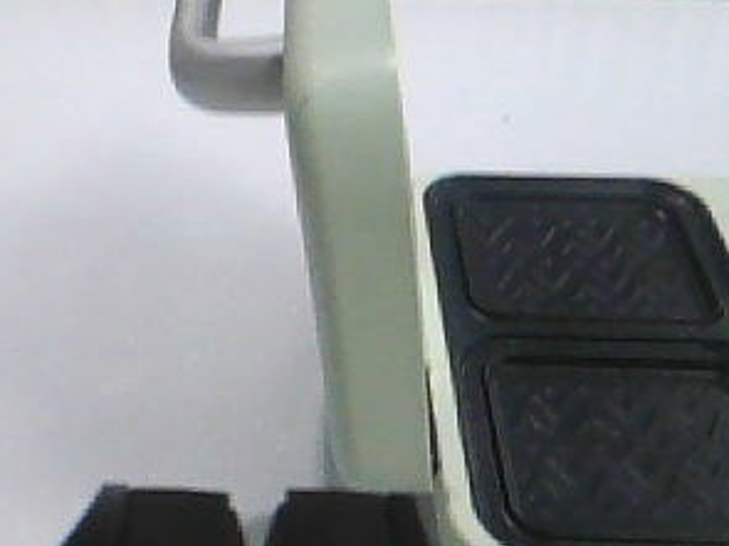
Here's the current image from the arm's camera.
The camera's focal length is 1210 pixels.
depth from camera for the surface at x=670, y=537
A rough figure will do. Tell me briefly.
Roughly 440mm from the viewpoint.
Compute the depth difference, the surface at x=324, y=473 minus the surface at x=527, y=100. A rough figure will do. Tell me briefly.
I'd say -277mm.
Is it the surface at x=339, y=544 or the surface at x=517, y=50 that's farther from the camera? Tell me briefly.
It's the surface at x=517, y=50.
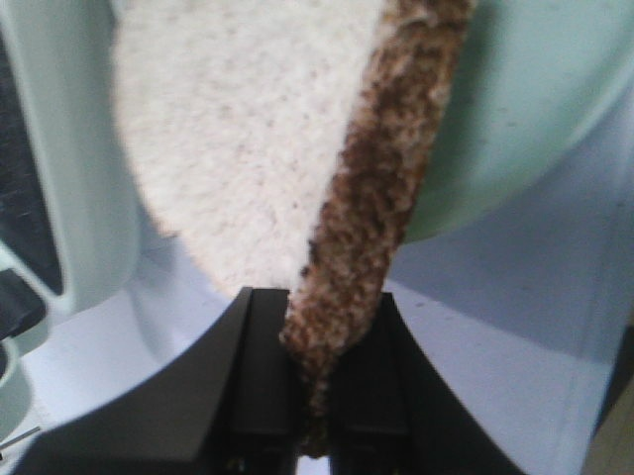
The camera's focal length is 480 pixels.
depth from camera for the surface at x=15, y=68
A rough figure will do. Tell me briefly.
Roughly 175mm from the viewpoint.
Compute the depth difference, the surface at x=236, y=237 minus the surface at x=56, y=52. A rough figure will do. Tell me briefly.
I'd say -34mm.
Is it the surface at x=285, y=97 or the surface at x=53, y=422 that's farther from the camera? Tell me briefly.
It's the surface at x=53, y=422.
